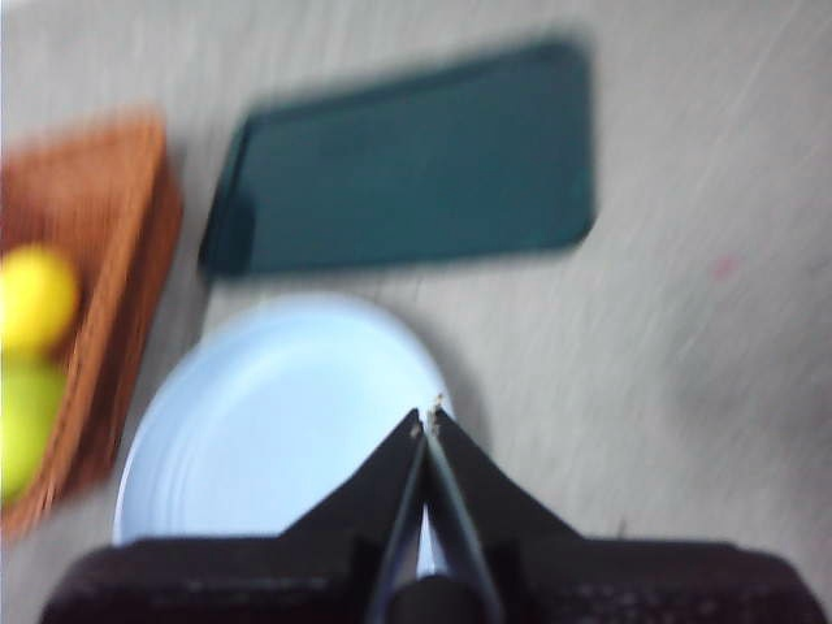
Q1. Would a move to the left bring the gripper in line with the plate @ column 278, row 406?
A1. yep

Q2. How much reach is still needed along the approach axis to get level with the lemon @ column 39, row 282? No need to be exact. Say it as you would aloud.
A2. eleven inches

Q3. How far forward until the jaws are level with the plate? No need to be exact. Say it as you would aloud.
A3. eight inches

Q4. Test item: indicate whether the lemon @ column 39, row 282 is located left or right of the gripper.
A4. left

